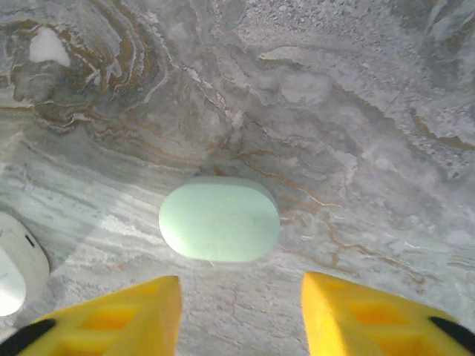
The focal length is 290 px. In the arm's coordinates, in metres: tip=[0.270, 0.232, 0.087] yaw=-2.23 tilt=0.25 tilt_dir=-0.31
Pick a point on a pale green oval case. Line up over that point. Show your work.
Pale green oval case: at (217, 219)
Where the gripper would land: (250, 228)
Offset right in the image ~ -0.016 m
Offset up in the image ~ 0.005 m
Image right, in the arm's axes = (cos(yaw), sin(yaw)) = (cos(-2.23), sin(-2.23)) = (-0.612, -0.790)
Image up, in the arm's axes = (-sin(yaw), cos(yaw)) = (0.790, -0.612)
Move = offset right * image right + offset up * image up = -0.016 * (-0.612, -0.790) + 0.005 * (0.790, -0.612) = (0.014, 0.010) m
Target = tip + move = (0.270, 0.232) + (0.014, 0.010) = (0.284, 0.242) m
Distance to move = sqrt(0.014**2 + 0.010**2) = 0.017 m
Lined up already (within 0.02 m)? 0.017 < 0.02, so yes
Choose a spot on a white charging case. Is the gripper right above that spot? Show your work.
White charging case: at (24, 261)
Where the gripper would land: (250, 228)
Offset right in the image ~ -0.126 m
Offset up in the image ~ -0.022 m
Image right, in the arm's axes = (cos(yaw), sin(yaw)) = (cos(-2.23), sin(-2.23)) = (-0.612, -0.790)
Image up, in the arm's axes = (-sin(yaw), cos(yaw)) = (0.790, -0.612)
Move = offset right * image right + offset up * image up = -0.126 * (-0.612, -0.790) + (-0.022) * (0.790, -0.612) = (0.060, 0.113) m
Target = tip + move = (0.270, 0.232) + (0.060, 0.113) = (0.330, 0.345) m
Distance to move = sqrt(0.060**2 + 0.113**2) = 0.128 m
Lined up (within 0.02 m)? 0.128 >= 0.02, so no
